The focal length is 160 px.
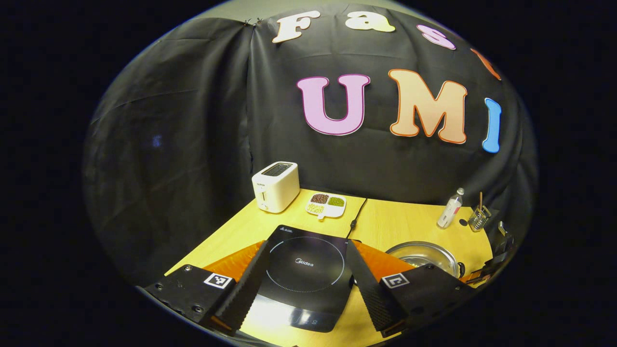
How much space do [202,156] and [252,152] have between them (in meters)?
0.269

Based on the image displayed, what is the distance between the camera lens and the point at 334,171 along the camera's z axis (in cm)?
64.8

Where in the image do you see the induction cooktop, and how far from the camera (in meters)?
[306, 263], 0.296 meters

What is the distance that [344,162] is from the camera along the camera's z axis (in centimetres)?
61.4

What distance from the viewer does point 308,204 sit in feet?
1.898

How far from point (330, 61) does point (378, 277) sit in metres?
0.696

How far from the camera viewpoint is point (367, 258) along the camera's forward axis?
10.3 cm

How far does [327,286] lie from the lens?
235 millimetres

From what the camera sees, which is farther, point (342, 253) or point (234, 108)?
point (234, 108)

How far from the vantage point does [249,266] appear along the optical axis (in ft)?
0.293

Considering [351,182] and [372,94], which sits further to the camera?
[351,182]

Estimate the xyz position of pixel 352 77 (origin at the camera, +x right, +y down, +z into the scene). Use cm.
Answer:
(16.5, -41.6, 44.2)

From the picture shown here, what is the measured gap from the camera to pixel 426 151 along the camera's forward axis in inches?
18.52

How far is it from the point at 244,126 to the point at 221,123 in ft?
0.454

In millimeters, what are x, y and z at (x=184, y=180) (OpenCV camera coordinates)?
(-490, 17, 467)

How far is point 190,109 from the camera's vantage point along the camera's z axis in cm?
42.3

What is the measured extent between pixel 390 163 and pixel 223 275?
0.629 meters
